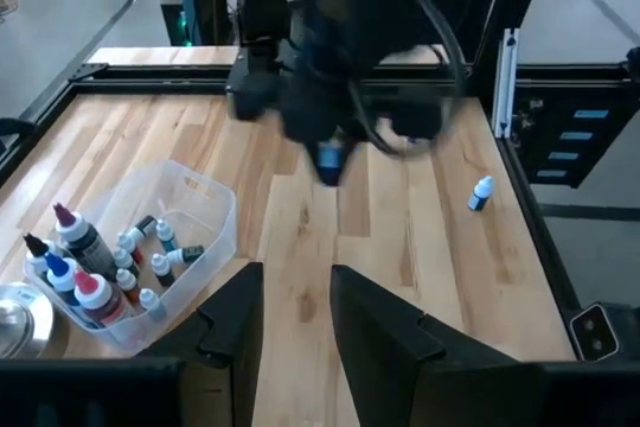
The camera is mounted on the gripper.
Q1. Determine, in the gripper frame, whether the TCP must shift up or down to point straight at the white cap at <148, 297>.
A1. Down.

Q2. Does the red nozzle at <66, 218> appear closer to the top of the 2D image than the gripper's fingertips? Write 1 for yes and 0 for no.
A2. 1.

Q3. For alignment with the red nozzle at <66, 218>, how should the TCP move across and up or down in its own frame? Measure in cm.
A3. 20.6 cm left and 7.2 cm down.

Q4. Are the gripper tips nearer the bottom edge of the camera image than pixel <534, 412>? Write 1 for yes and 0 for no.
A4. 0.

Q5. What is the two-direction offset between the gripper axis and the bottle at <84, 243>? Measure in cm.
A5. 19.5 cm left and 10.0 cm down.

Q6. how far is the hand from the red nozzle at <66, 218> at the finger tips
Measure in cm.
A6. Approx. 33.2 cm.

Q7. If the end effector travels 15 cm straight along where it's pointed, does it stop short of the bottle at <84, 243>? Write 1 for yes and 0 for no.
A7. 1

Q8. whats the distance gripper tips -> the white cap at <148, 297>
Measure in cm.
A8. Approx. 31.5 cm.

